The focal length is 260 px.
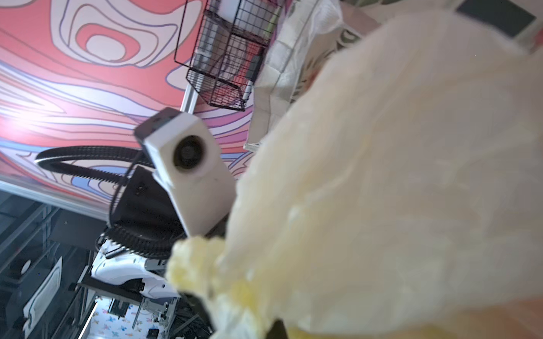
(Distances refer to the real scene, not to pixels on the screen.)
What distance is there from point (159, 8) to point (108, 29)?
12.3cm

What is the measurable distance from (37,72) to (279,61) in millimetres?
571

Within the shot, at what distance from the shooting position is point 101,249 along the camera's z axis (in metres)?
0.400

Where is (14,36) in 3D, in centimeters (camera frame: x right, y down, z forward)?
(-55.3, -27.0, 51.2)

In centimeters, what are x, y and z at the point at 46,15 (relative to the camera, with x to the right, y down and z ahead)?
(-47.1, -30.3, 49.9)

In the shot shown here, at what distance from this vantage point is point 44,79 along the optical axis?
562 millimetres

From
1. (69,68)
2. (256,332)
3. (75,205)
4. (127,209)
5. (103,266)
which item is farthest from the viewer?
(75,205)

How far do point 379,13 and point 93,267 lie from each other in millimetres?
483

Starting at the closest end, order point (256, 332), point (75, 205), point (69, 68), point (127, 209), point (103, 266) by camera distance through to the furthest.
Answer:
point (256, 332), point (127, 209), point (103, 266), point (69, 68), point (75, 205)

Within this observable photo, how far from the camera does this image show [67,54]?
1.769ft

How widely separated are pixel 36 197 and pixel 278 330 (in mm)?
917

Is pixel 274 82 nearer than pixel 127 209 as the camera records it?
No

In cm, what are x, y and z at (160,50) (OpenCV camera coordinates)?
(-25.0, -24.9, 54.9)

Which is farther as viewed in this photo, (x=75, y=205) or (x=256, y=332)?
(x=75, y=205)

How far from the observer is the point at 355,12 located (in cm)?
20.9

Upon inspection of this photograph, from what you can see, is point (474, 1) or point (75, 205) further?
point (75, 205)

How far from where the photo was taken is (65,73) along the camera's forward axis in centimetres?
55.9

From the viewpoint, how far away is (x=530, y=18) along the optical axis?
214 mm

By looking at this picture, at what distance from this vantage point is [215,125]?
649mm

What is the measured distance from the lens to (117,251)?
14.33 inches

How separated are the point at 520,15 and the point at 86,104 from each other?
762mm

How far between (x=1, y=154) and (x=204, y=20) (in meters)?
0.654

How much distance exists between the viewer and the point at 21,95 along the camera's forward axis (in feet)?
1.890
